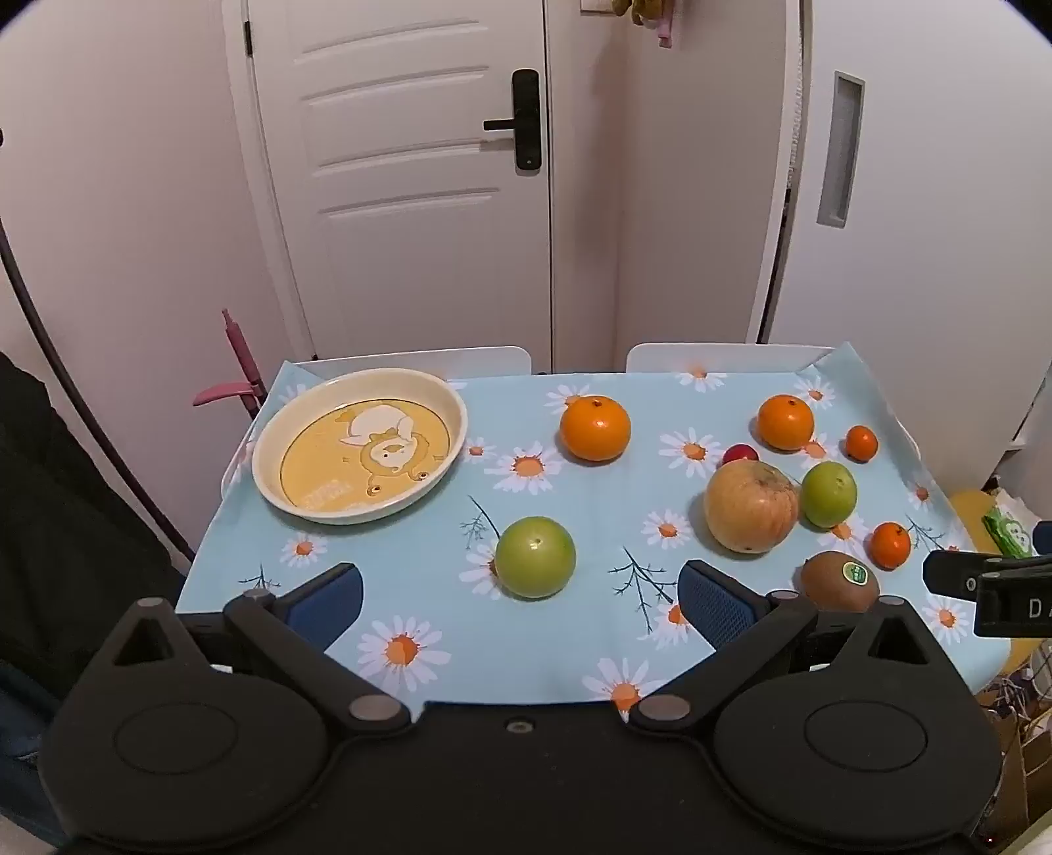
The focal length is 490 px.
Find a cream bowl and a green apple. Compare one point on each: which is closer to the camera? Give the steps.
Cream bowl: pixel (378, 384), depth ≈ 48.8 cm
Green apple: pixel (534, 559), depth ≈ 30.2 cm
Compare the depths: 30.2 < 48.8
Closer to the camera: green apple
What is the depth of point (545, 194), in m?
1.156
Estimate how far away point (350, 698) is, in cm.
6.1
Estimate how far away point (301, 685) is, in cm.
6.3
